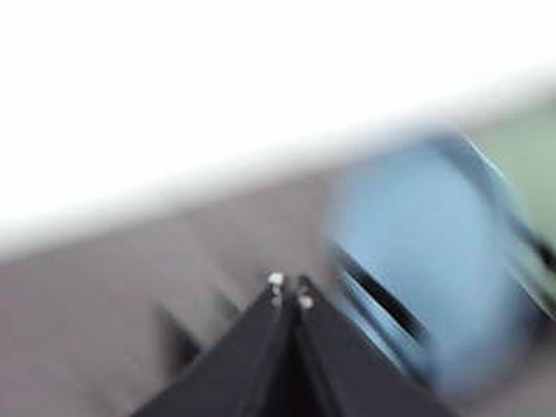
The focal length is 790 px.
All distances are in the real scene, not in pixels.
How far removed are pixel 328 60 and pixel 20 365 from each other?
0.50m

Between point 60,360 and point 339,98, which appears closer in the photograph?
point 60,360

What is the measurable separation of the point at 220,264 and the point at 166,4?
28.2 cm

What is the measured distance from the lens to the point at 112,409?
2.169 ft

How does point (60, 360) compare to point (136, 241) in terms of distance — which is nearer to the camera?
point (60, 360)

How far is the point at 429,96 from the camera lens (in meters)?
1.06

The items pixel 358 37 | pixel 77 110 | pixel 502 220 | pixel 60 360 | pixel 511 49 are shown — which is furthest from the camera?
pixel 511 49

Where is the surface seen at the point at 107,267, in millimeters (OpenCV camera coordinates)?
(-177, 61, 830)

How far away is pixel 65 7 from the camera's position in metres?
0.78

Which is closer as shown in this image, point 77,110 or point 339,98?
point 77,110

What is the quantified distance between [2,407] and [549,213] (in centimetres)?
50.5

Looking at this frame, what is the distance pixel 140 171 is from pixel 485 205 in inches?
16.82

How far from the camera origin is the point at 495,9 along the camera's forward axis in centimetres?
104.2

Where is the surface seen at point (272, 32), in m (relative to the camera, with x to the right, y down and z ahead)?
(-0.006, -0.206, 0.913)

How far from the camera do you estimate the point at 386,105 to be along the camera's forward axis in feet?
3.42

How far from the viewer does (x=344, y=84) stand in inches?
39.28

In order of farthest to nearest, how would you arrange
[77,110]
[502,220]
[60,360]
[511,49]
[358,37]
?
[511,49] → [358,37] → [77,110] → [60,360] → [502,220]

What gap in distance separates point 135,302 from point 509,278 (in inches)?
14.21

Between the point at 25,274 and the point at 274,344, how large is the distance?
76.3 cm

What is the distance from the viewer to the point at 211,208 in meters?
0.92

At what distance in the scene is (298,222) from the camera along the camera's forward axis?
2.937 feet

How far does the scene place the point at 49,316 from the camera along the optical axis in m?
0.76

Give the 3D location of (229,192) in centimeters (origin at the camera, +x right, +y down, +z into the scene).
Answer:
(-5.9, -1.9, 95.4)
